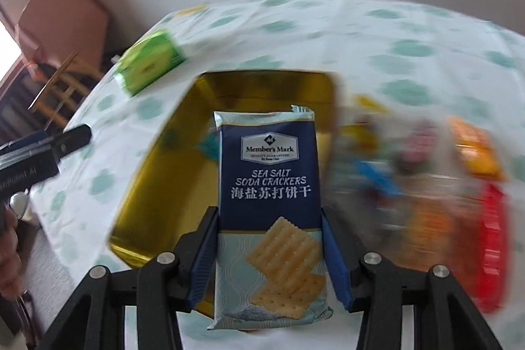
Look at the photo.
<question>Turning the picture a quarter turn counterclockwise, is the small yellow packet at (473, 143) then above or below the cracker pack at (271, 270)?</question>
<answer>Above</answer>
<question>If the image were rotated 180 degrees, which side of the small yellow packet at (473, 143) would the cracker pack be on, right or left?</question>
<answer>Right</answer>
<question>Is `depth(the small yellow packet at (473, 143)) - depth(the cracker pack)` negative or positive?</question>
<answer>Positive</answer>
<question>Stretching a string straight from the camera to each, which of the small yellow packet at (473, 143) or the cracker pack needs less string?</question>
<answer>The cracker pack</answer>
